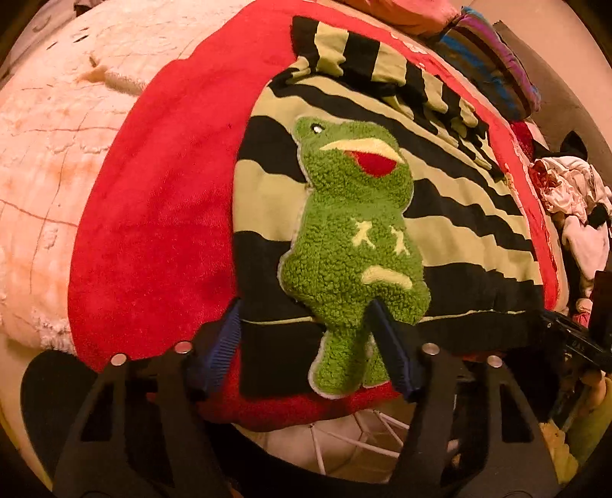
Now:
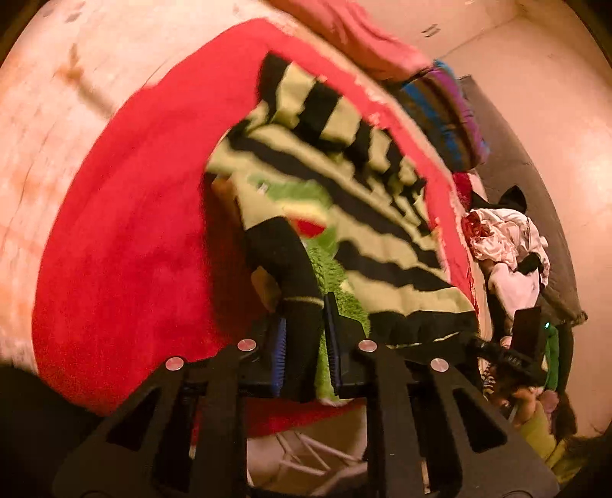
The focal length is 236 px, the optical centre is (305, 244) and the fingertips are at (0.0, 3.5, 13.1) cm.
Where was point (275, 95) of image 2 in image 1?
[314, 46]
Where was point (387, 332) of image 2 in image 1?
[471, 286]
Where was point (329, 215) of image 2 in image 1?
[398, 154]
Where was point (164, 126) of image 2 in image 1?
[199, 87]
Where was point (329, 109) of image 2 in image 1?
[373, 55]
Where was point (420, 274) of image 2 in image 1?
[499, 223]
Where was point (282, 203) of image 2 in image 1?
[344, 140]
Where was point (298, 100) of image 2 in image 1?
[337, 51]
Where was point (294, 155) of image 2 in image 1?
[346, 98]
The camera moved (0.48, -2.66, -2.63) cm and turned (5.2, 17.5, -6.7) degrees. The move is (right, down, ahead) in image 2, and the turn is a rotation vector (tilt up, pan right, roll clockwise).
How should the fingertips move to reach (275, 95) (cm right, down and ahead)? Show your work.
Match in image 1: (314, 46)
Lens distortion: too large to triangulate
Estimated depth ≈ 24.1 cm
Right of the camera ≈ -3.6 cm
Down from the camera ≈ -17.9 cm
From the fingertips = (right, down, depth) − fingertips = (-3.6, -17.9, 24.1) − (0.0, 3.5, 13.1) = (-3.6, -21.4, 11.0) cm
Between the fingers? no
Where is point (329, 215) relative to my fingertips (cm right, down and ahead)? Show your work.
Match in image 1: (398, 154)
Lens distortion: too large to triangulate
Estimated depth ≈ 24.2 cm
Right of the camera = (x − centre x) × depth / focal length = (329 − 305) × 24.2 / 236 = 2.5 cm
Down from the camera = (y − centre y) × depth / focal length = (215 − 244) × 24.2 / 236 = -3.0 cm
From the fingertips = (right, down, depth) − fingertips = (2.5, -3.0, 24.2) − (0.0, 3.5, 13.1) = (2.5, -6.5, 11.1) cm
Between the fingers? no
